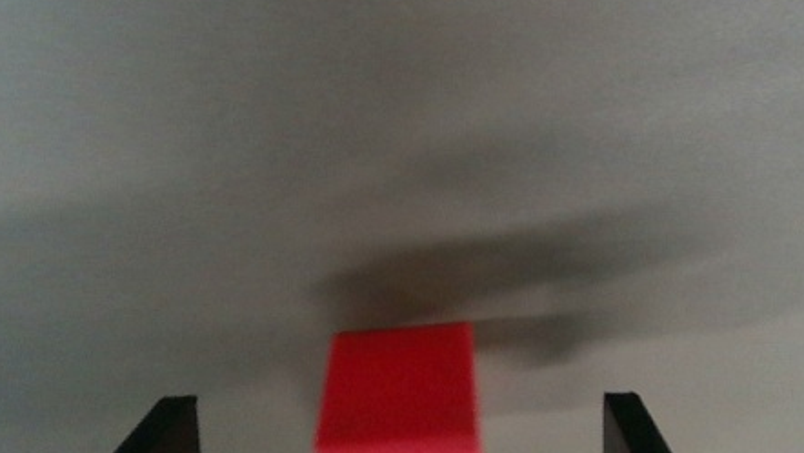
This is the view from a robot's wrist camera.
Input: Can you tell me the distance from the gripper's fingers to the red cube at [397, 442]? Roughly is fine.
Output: approx 0.01 metres
